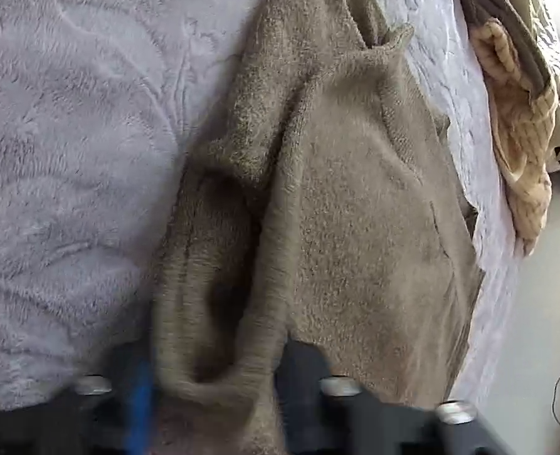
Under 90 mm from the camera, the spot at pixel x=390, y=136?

No

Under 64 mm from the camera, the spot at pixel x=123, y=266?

No

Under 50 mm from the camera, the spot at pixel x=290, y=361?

No

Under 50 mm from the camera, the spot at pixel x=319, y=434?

No

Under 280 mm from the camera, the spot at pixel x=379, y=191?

Yes

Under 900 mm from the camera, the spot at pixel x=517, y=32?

Yes

